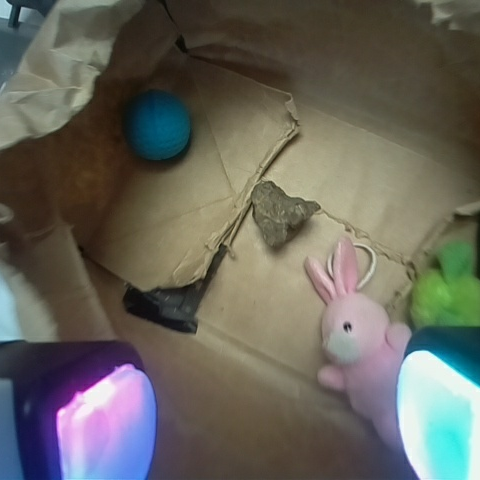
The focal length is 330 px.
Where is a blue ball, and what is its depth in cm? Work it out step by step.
Position in the image: (157, 127)
Opposite edges: (157, 90), (157, 160)
Size in the image = 160 - 90 = 70 px
Actual size ≈ 4.0 cm
Distance = focal length * actual size / size in the image = 330 * 4.0 / 70 = 18.9 cm
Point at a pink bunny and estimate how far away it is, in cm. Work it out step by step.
Position in the image: (363, 345)
Opposite edges: (351, 242), (372, 421)
Size in the image = sqrt((372 - 351)^2 + (421 - 242)^2) = 180 px
Actual size ≈ 9.1 cm
Distance = focal length * actual size / size in the image = 330 * 9.1 / 180 = 16.7 cm
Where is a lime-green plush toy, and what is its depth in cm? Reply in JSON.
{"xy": [450, 297], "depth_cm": 16.5}
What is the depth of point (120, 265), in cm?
20.7
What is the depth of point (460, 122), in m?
0.188
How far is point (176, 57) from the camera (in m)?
0.212
